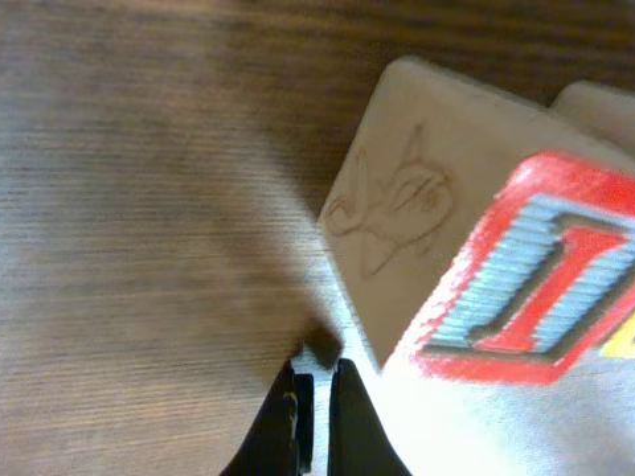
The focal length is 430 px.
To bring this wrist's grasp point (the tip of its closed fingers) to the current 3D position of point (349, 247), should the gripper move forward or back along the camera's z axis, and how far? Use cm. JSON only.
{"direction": "back", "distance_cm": 3.2}

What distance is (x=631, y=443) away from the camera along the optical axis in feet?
0.574

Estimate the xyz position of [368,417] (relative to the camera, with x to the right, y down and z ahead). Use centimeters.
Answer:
(0.9, 3.0, 7.3)

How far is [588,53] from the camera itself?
67 millimetres

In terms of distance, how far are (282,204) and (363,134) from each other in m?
0.017

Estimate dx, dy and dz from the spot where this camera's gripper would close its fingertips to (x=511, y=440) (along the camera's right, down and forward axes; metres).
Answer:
(0.070, 0.035, 0.052)

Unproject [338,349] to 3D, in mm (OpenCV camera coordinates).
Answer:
(4, 25, 96)

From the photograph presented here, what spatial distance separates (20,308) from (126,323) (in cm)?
1.7

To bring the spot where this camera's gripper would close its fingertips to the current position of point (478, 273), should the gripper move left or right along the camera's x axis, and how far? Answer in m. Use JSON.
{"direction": "right", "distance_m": 0.021}

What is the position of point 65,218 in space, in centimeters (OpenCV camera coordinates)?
(-3.8, -0.3, 6.3)

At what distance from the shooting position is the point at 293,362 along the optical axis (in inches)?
3.74

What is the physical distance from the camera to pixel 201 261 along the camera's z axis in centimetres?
7.3

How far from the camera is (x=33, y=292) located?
0.226ft

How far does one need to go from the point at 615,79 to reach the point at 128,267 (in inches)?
3.39

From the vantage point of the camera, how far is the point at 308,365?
0.097 metres

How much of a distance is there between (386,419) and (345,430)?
56mm

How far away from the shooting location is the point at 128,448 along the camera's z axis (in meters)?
0.100

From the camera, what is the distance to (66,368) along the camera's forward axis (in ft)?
0.263

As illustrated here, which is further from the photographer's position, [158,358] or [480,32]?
[158,358]

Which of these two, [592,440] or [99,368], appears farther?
[592,440]

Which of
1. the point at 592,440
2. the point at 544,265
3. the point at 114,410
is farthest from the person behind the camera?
the point at 592,440

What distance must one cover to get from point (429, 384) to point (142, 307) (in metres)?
0.076

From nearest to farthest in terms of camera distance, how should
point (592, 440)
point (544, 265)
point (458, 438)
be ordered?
point (544, 265), point (458, 438), point (592, 440)

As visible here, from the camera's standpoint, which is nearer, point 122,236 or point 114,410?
point 122,236

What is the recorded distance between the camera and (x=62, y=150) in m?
0.057

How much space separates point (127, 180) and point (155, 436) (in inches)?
2.67

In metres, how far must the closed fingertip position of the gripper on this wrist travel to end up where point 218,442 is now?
0.030
